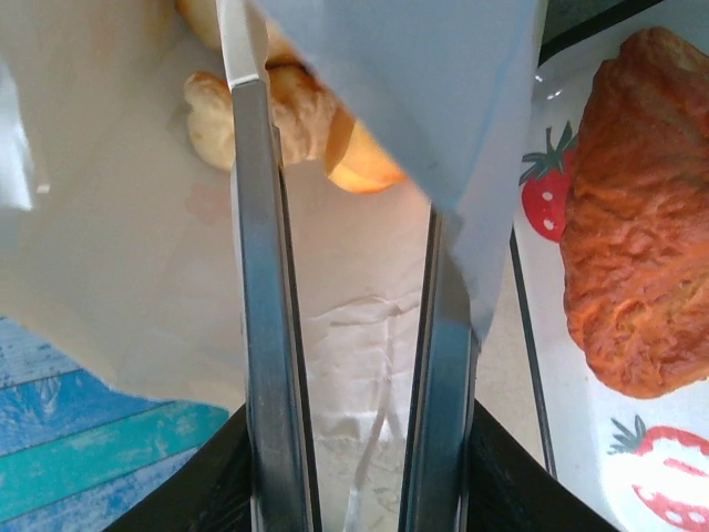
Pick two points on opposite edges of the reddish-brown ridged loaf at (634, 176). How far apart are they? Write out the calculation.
Real span ≈ 14.7 cm
Edge pixels: (634, 34), (634, 396)
Span in pixels = 396 − 34 = 362 px
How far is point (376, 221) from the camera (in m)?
0.219
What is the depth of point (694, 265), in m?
0.145
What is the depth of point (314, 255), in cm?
25.0
